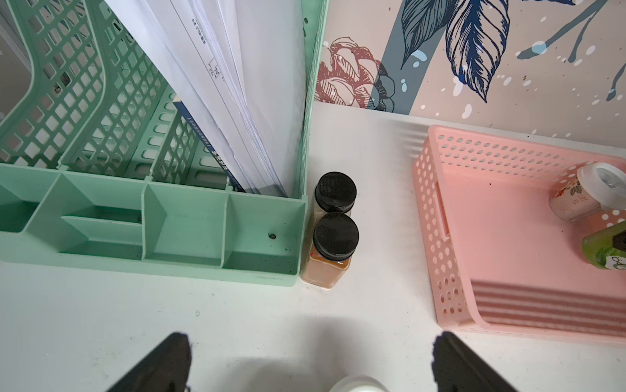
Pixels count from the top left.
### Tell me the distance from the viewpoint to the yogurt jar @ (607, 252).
35.8 cm

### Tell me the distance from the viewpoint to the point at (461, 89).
48.8 cm

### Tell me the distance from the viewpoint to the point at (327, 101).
49.9 cm

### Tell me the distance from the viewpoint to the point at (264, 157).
29.4 cm

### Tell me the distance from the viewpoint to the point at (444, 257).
31.4 cm

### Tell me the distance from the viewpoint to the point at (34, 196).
29.4 cm

